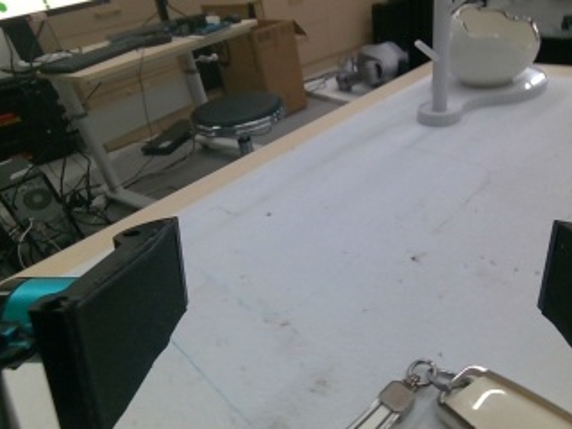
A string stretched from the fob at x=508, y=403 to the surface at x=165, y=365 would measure 21.1cm.
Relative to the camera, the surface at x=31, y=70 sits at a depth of 137.0cm.
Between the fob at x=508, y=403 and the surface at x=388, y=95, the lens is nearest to the fob at x=508, y=403.
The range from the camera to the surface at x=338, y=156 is 47.2cm.
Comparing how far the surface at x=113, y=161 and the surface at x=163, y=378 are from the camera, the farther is the surface at x=113, y=161.
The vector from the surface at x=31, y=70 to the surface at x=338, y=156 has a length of 134.0cm.
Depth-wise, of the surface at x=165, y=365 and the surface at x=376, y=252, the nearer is the surface at x=165, y=365.
